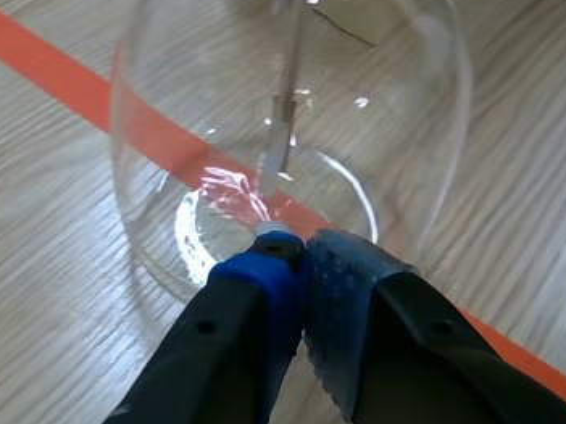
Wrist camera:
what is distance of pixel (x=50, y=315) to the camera Approximately 18.1 cm.
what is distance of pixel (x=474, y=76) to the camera Approximately 26.8 cm.
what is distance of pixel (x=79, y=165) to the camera Approximately 21.6 cm.
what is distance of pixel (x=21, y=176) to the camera Approximately 21.0 cm.
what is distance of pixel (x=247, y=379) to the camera Approximately 9.6 cm.
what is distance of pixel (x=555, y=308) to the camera Approximately 20.3 cm.
